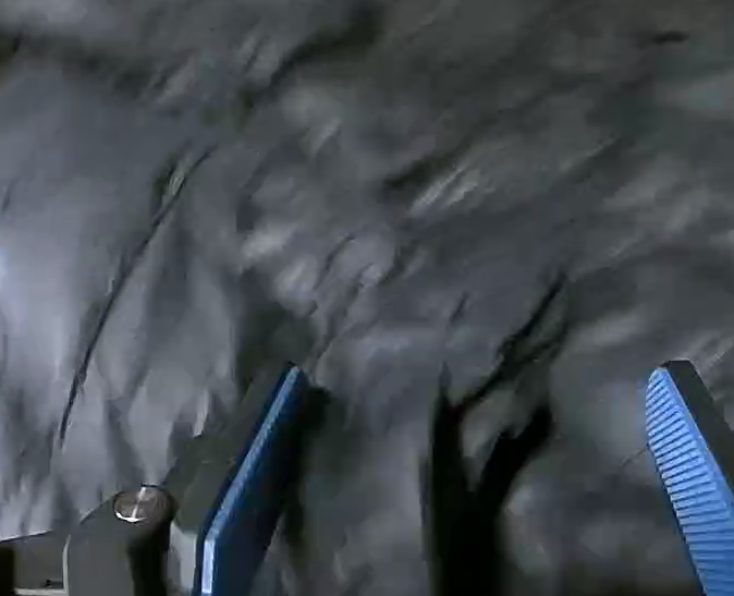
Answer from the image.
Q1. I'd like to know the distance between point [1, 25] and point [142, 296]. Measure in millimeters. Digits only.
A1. 189

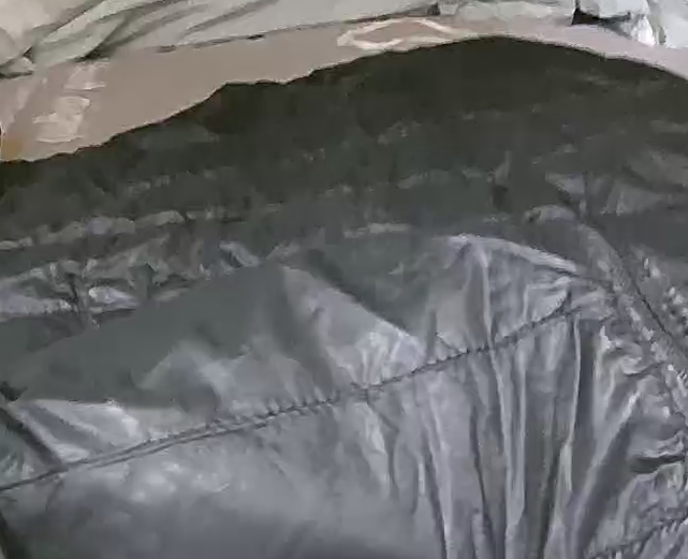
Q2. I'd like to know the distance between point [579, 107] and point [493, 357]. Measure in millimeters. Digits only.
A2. 180

